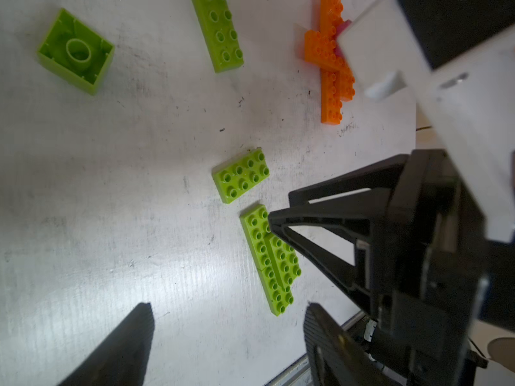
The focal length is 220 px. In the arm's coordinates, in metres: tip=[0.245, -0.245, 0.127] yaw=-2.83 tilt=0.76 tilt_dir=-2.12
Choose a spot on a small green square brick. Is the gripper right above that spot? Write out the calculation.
Small green square brick: at (76, 52)
Going straight down, the gripper lands at: (154, 254)
Error right in the picture ≈ -0.054 m
Error up in the picture ≈ 0.136 m
Picture right, in the arm's axes = (cos(yaw), sin(yaw)) = (cos(-2.83), sin(-2.83)) = (-0.952, -0.307)
Picture up, in the arm's axes = (-sin(yaw), cos(yaw)) = (0.307, -0.952)
Move = error right × picture right + error up × picture up = -0.054 × (-0.952, -0.307) + 0.136 × (0.307, -0.952) = (0.093, -0.113) m
Target = tip + move = (0.245, -0.245) + (0.093, -0.113) = (0.338, -0.358) m
Length of the move = √(0.093² + (-0.113)²) = 0.146 m
Lined up (within 0.02 m)? 0.146 ≥ 0.02, so no
